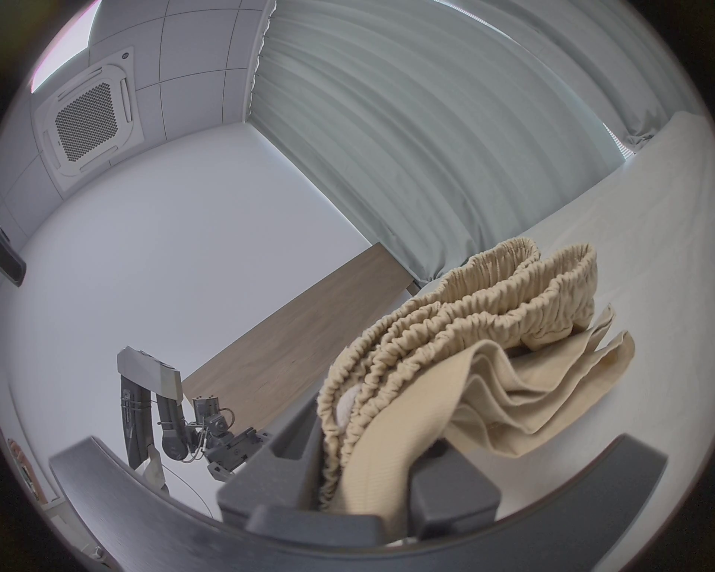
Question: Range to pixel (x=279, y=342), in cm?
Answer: 88.7 centimetres or so.

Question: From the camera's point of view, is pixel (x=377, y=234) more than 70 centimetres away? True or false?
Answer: true

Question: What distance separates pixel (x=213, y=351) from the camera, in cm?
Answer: It's roughly 79.3 centimetres from the lens.

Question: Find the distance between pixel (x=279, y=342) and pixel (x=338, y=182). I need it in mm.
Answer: That's roughly 1182 millimetres.

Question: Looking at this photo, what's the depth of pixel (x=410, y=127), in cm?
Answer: It's about 84.4 centimetres away.

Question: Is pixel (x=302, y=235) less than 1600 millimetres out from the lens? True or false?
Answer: true

